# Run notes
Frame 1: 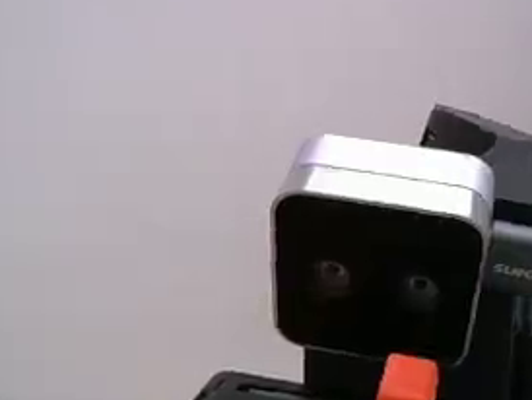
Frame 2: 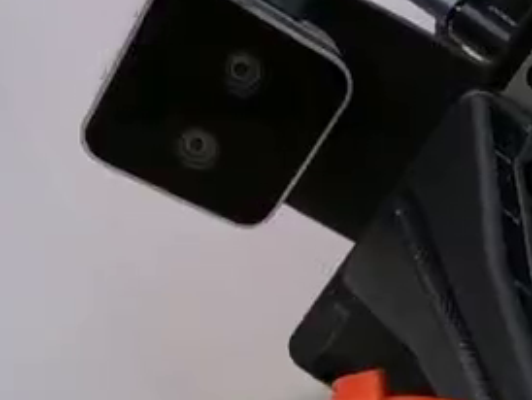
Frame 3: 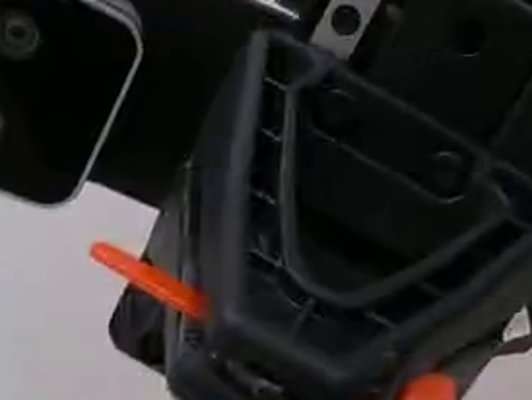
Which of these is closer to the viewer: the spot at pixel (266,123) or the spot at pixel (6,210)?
the spot at pixel (266,123)
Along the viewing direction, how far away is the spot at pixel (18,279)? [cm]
about 90.1 cm
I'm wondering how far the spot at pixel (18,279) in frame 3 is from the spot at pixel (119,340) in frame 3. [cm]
about 78.2 cm
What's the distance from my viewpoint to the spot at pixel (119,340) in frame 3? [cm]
about 16.0 cm
